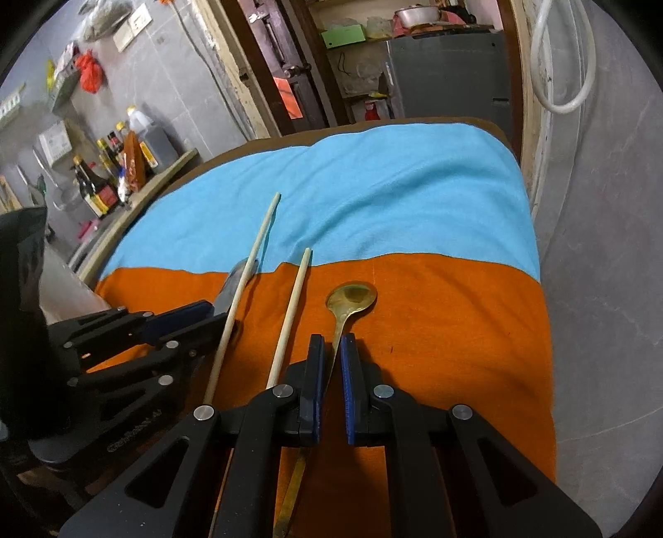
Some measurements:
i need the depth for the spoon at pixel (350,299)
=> 135 mm or so.
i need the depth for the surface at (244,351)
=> 137 mm or so.
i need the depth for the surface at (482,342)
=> 101 mm or so.
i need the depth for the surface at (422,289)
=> 127 mm or so.
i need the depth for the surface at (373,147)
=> 192 mm or so.
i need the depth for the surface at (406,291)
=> 129 mm or so.
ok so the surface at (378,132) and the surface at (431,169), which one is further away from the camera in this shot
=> The surface at (378,132) is further.
